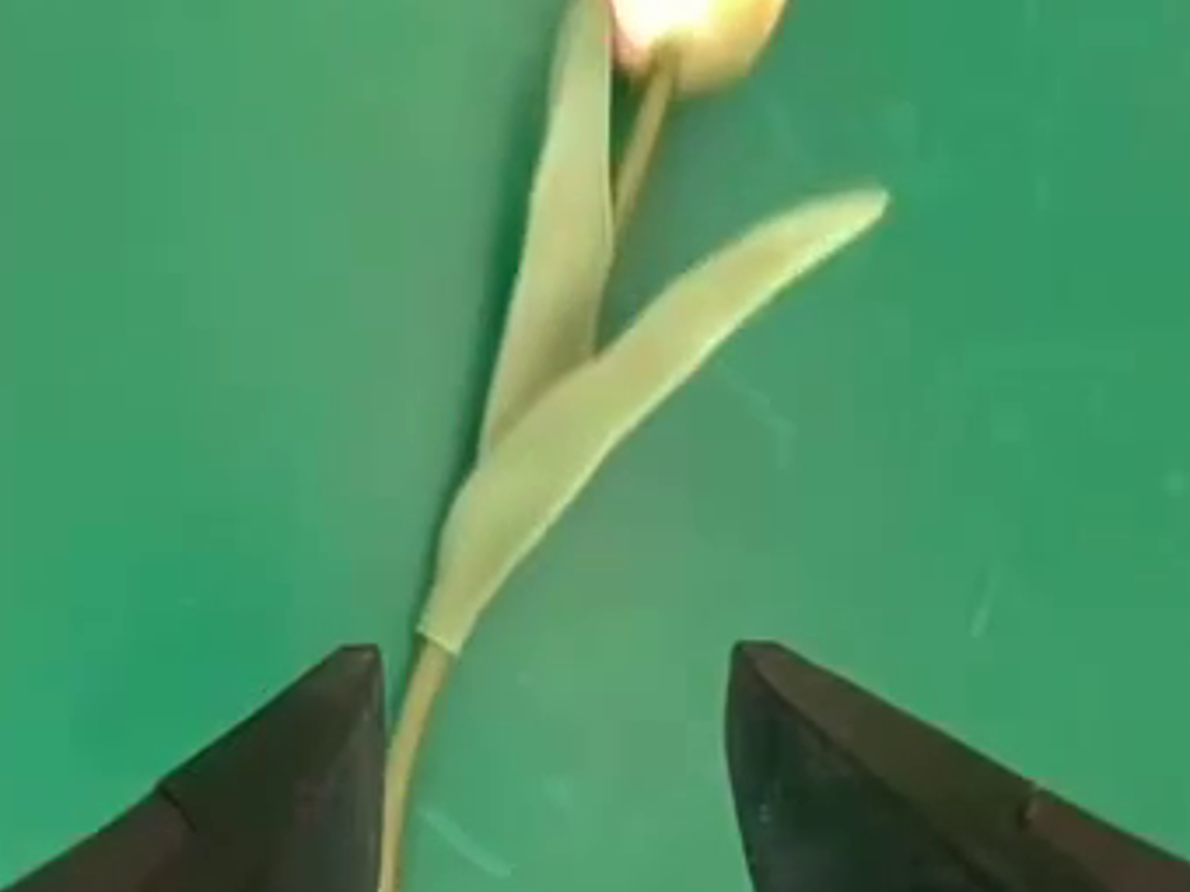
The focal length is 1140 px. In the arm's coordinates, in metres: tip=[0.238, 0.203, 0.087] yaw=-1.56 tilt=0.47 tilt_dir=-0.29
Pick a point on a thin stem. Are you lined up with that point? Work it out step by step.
Thin stem: pixel (435, 662)
Spot straight below the gripper: (440, 655)
Error right in the image ≈ -0.001 m
Error up in the image ≈ -0.002 m
Image right, in the arm's axes = (cos(yaw), sin(yaw)) = (cos(-1.56), sin(-1.56)) = (0.011, -1.000)
Image up, in the arm's axes = (-sin(yaw), cos(yaw)) = (1.000, 0.011)
Move = error right · image right + error up · image up = -0.001 · (0.011, -1.000) + (-0.002) · (1.000, 0.011) = (-0.002, 0.001) m
Goal = tip + move = (0.238, 0.203) + (-0.002, 0.001) = (0.236, 0.204) m
Distance to move = √((-0.002)² + 0.001²) = 0.002 m
Lined up (within 0.02 m)? 0.002 < 0.02, so yes
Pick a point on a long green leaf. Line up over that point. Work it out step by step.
Long green leaf: pixel (526, 477)
Spot straight below the gripper: (440, 655)
Error right in the image ≈ 0.014 m
Error up in the image ≈ 0.031 m
Image right, in the arm's axes = (cos(yaw), sin(yaw)) = (cos(-1.56), sin(-1.56)) = (0.011, -1.000)
Image up, in the arm's axes = (-sin(yaw), cos(yaw)) = (1.000, 0.011)
Move = error right · image right + error up · image up = 0.014 · (0.011, -1.000) + 0.031 · (1.000, 0.011) = (0.031, -0.014) m
Goal = tip + move = (0.238, 0.203) + (0.031, -0.014) = (0.269, 0.189) m
Distance to move = √(0.031² + (-0.014)²) = 0.034 m
Lined up before the move (within 0.02 m)? 0.034 ≥ 0.02, so no
